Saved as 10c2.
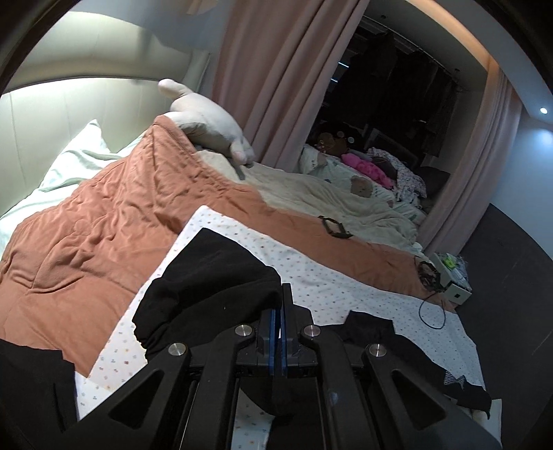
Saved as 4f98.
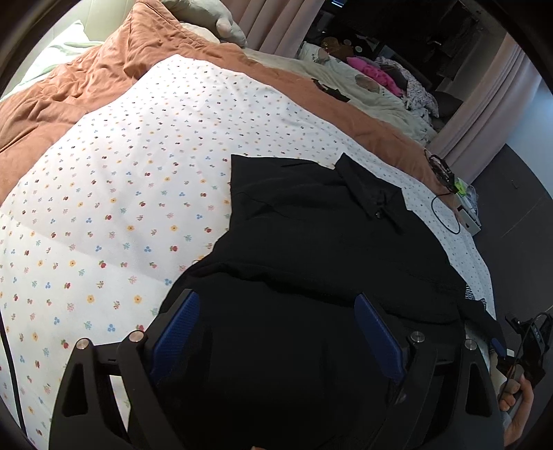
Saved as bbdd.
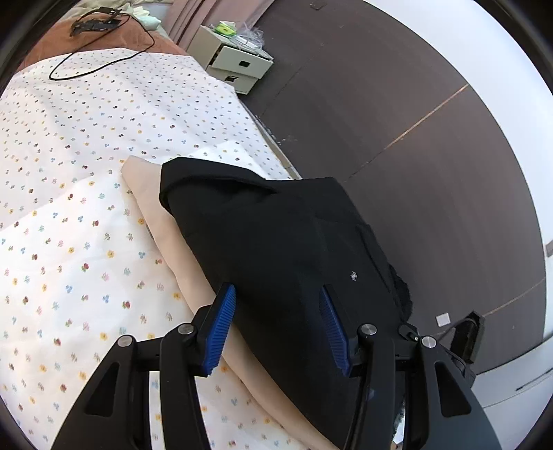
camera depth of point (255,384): 15.6 cm.
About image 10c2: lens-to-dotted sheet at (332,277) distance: 60.6 cm.
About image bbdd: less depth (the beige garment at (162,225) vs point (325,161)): The beige garment at (162,225).
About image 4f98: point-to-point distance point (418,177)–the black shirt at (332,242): 52.3 cm.
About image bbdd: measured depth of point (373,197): 95.8 cm.
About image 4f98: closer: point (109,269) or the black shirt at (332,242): Point (109,269).
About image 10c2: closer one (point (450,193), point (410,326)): Point (410,326).
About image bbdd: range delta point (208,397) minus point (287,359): 3.5 cm.
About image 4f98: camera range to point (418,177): 53.7 cm.
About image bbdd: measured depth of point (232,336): 15.8 cm.
